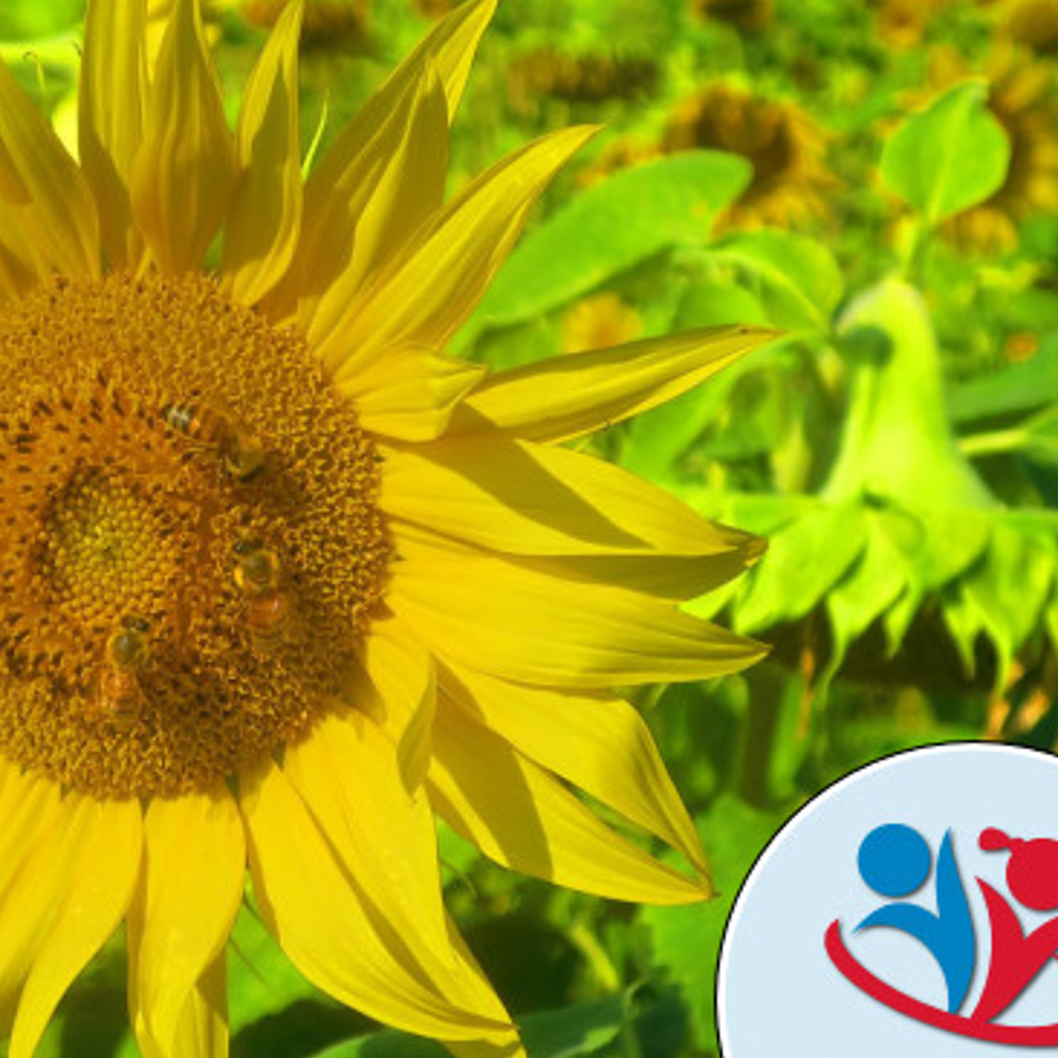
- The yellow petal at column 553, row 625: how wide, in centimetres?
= 1.7
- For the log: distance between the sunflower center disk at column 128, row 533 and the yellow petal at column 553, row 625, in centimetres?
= 7.7
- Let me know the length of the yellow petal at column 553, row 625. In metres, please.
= 0.059
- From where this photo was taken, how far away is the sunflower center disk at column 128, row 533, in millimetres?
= 533
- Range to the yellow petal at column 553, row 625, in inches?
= 19.6
